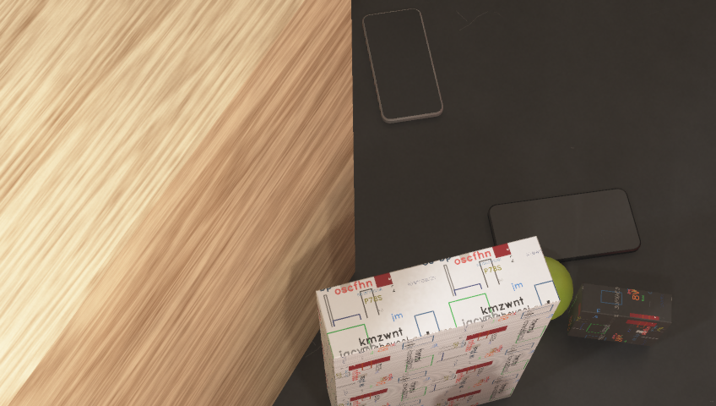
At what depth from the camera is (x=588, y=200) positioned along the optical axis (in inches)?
44.24

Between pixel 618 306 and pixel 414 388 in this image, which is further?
pixel 618 306

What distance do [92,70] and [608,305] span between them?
24.13 inches

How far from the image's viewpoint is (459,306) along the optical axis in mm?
773

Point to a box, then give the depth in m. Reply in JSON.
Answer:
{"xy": [437, 329], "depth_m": 0.766}

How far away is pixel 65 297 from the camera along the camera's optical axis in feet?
1.665

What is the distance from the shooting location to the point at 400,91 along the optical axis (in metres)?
1.185

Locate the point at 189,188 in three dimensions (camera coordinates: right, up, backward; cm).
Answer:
(-9.4, 0.8, -56.2)

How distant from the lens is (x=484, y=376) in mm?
931

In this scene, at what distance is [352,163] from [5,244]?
39.2cm

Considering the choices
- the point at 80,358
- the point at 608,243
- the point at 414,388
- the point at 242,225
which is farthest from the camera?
the point at 608,243

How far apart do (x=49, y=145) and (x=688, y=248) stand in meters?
0.778

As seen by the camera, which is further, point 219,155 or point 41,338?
point 219,155

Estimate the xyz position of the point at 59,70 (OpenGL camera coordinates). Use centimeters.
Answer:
(-16.8, 7.4, -56.5)

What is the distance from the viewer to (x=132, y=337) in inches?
23.24

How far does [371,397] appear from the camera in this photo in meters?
0.889

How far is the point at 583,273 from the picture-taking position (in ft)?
3.594

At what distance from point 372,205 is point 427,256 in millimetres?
87
